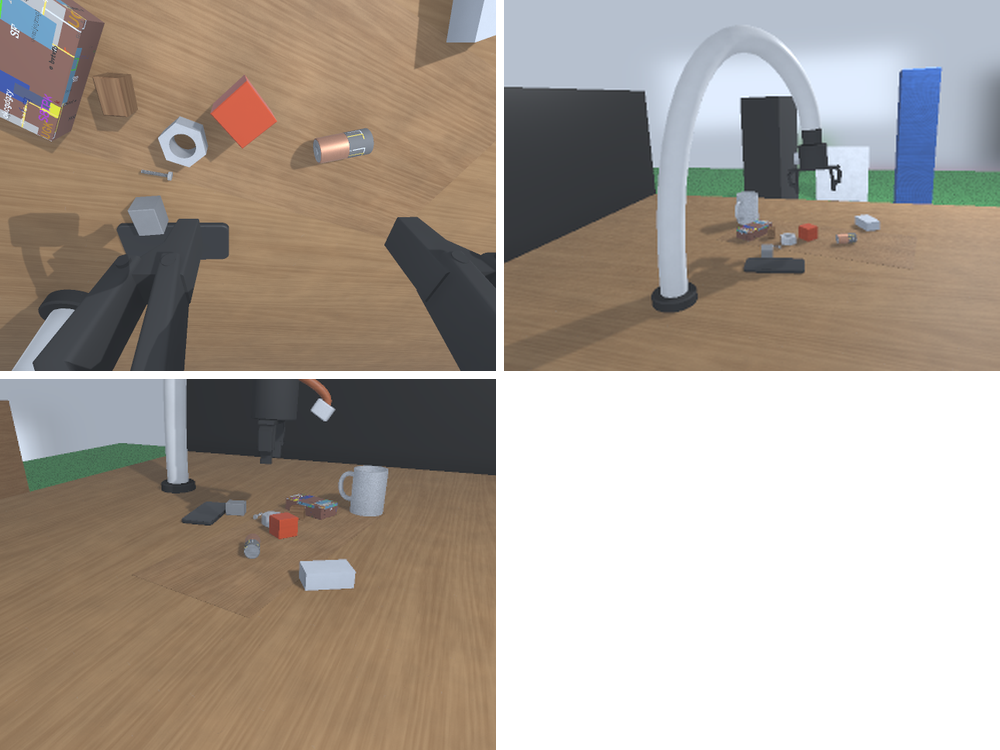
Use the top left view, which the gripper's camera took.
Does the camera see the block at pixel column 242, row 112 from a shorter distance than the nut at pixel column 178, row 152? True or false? true
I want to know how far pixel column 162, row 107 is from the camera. 196 millimeters
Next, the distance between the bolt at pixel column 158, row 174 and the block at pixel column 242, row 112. 118 millimeters
